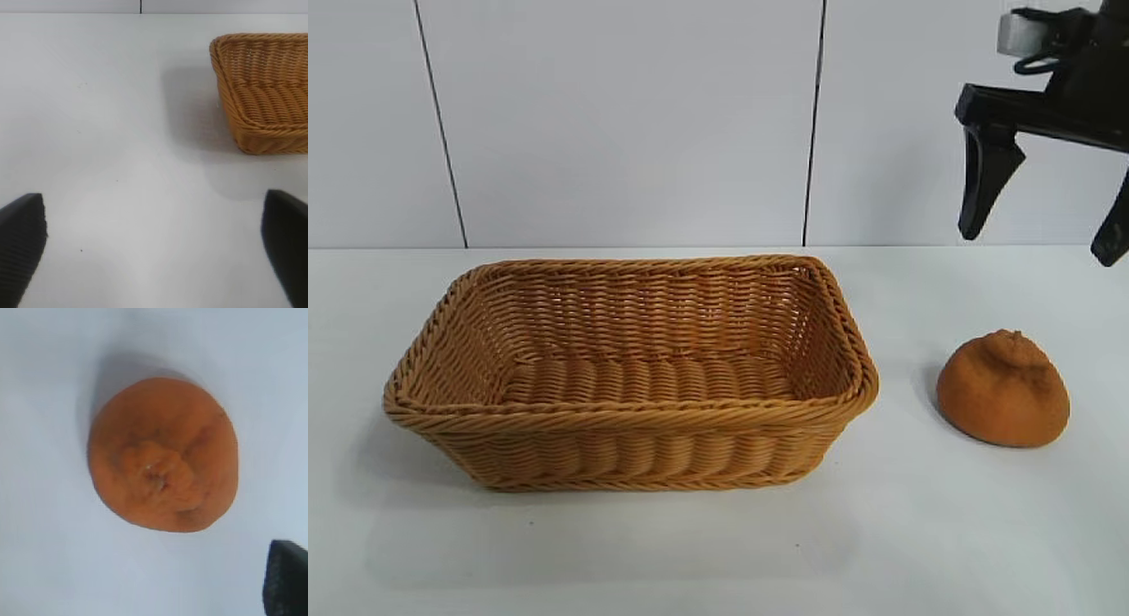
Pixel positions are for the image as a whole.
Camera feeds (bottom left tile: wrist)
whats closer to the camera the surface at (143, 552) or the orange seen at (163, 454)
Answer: The orange seen at (163, 454)
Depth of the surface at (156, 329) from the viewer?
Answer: 0.249m
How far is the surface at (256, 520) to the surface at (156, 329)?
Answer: 0.129m
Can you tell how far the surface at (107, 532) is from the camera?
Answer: 0.281m
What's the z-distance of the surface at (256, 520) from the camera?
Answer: 0.276m
